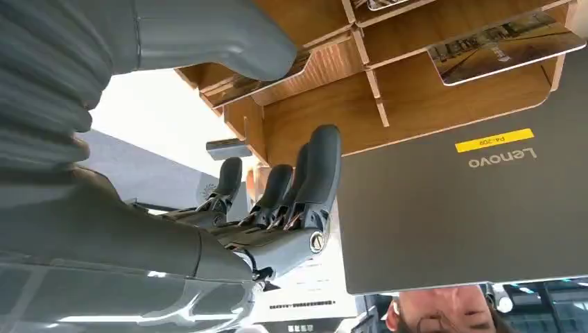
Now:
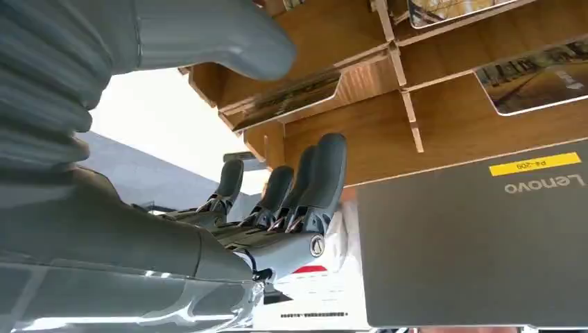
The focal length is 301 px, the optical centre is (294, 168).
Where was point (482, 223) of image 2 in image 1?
[449, 195]
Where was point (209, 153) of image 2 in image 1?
[194, 139]
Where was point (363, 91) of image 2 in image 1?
[334, 72]
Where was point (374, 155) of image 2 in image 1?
[346, 131]
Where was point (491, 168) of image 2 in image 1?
[457, 146]
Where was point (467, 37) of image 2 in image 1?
[421, 19]
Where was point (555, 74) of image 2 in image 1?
[491, 50]
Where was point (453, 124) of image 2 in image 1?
[414, 100]
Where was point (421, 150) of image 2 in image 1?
[386, 124]
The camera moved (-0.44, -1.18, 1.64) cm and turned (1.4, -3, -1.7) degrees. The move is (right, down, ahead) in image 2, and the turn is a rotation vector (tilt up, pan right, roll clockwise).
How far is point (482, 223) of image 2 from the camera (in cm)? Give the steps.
Match in image 1: (449, 195)
Lens distortion: small
Corrected for the turn = (449, 195) rotated by (-1.4, 3, 1.7) degrees = (469, 208)
Shift in y = 208 − 223 = -15 px
Pixels from centre = 208 − 168 = 40 px
Depth = (focal length × move down − pixels from centre × move ahead) ÷ shift = (301 × (-1.18) − 40 × 1.64) ÷ (-15) = (-355.18 − 65.6) ÷ (-15) = -420.78 ÷ (-15) = 28.1 cm
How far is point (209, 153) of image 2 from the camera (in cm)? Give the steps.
Match in image 1: (194, 139)
Lens distortion: small
Corrected for the turn = (194, 139) rotated by (-1.4, 3, 1.7) degrees = (212, 144)
Shift in y = 144 − 153 = -9 px, too small to triangulate
Depth ≈ 47.8 cm
